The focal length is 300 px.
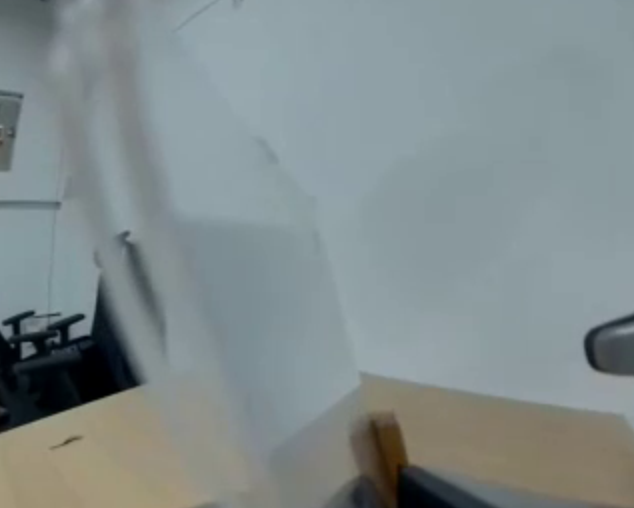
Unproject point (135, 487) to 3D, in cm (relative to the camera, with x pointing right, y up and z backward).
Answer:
(-26.0, -29.2, -30.8)

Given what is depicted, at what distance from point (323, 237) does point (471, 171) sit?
0.38 metres

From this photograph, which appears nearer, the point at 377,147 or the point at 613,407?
the point at 613,407

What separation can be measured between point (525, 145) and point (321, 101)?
516 mm

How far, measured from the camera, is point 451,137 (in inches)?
23.92

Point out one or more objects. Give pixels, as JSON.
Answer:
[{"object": "card stand", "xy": [201, 313]}]

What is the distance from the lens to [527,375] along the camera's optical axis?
48.2 centimetres

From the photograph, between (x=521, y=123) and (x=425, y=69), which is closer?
(x=521, y=123)

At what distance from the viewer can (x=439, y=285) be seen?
607 millimetres

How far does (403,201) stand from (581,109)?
42.3 centimetres

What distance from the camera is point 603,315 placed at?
1.343 ft

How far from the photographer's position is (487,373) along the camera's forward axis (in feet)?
1.74

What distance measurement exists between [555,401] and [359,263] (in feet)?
1.76

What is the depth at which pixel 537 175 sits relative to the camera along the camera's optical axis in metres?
0.51

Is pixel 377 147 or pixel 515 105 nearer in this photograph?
pixel 515 105

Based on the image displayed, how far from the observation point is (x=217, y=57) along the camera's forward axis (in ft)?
3.51

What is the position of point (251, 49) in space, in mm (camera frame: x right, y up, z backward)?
(-234, 688, -968)

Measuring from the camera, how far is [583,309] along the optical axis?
43.5 cm
